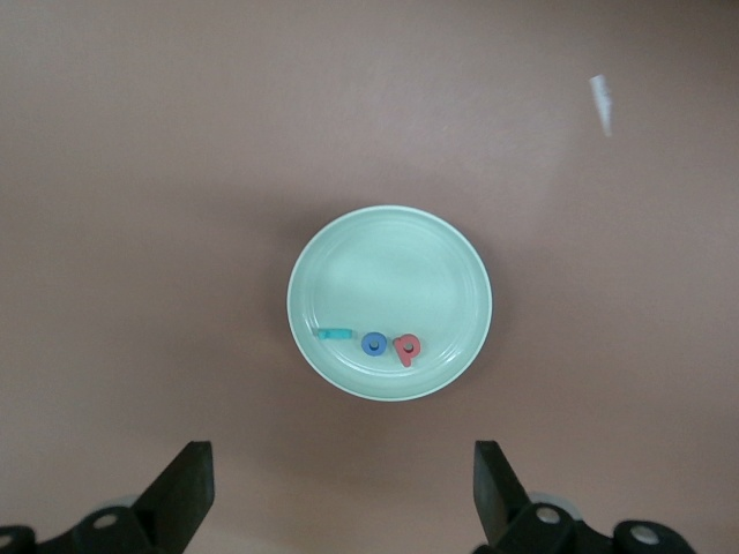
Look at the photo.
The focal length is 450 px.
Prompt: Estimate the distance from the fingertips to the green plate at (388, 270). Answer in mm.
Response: 292 mm

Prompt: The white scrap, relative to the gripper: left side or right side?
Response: right

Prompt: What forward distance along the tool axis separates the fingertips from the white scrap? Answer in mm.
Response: 256 mm

